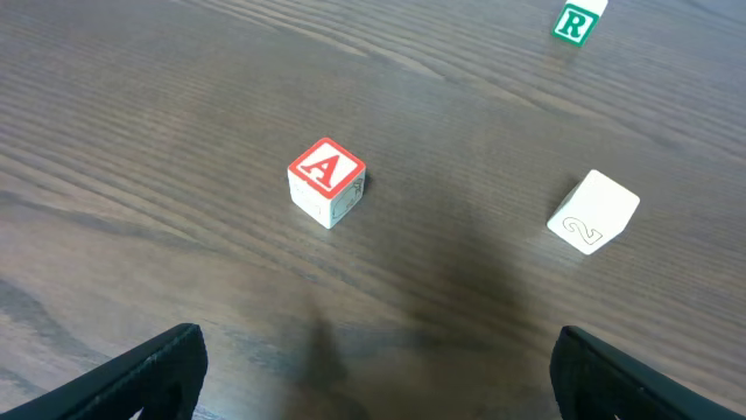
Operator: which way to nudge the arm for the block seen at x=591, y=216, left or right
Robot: right
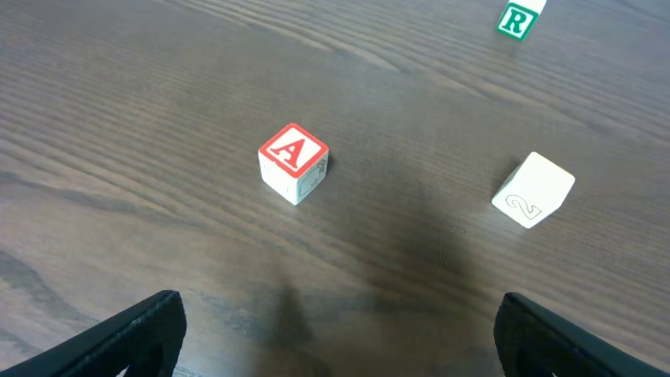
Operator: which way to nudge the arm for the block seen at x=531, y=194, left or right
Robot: right
